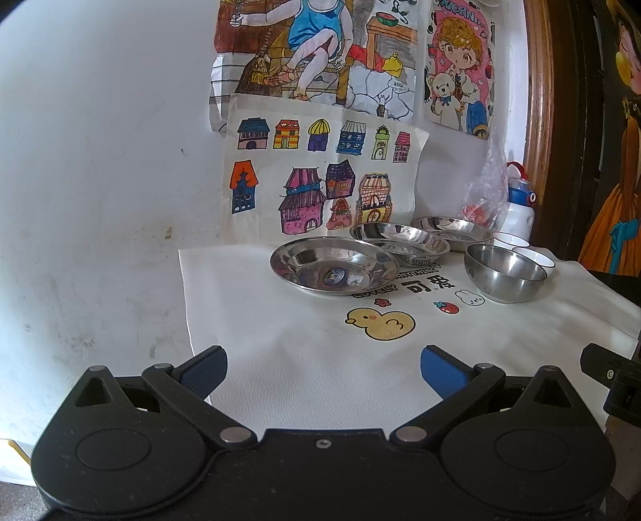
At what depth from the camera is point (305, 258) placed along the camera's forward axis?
15.63 inches

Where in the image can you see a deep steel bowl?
(504,273)

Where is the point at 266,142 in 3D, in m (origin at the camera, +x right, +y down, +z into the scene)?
(-0.083, -0.198, 0.411)

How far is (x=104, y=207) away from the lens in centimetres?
33.9

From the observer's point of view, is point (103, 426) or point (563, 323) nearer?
point (103, 426)

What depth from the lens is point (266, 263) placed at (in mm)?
400

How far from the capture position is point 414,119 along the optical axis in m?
0.504

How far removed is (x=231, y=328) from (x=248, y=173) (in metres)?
0.255

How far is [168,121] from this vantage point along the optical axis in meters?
0.335

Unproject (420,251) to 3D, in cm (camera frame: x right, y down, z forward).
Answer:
(15.9, -4.0, 46.7)

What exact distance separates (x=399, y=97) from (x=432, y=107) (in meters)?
0.088

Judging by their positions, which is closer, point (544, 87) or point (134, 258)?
point (134, 258)

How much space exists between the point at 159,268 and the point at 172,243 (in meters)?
0.045

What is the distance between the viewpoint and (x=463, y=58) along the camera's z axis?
0.486 meters

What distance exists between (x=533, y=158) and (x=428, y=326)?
0.626 m

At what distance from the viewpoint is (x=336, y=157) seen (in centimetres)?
46.7

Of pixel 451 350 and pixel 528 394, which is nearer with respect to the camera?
pixel 528 394

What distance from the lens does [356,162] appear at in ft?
1.615
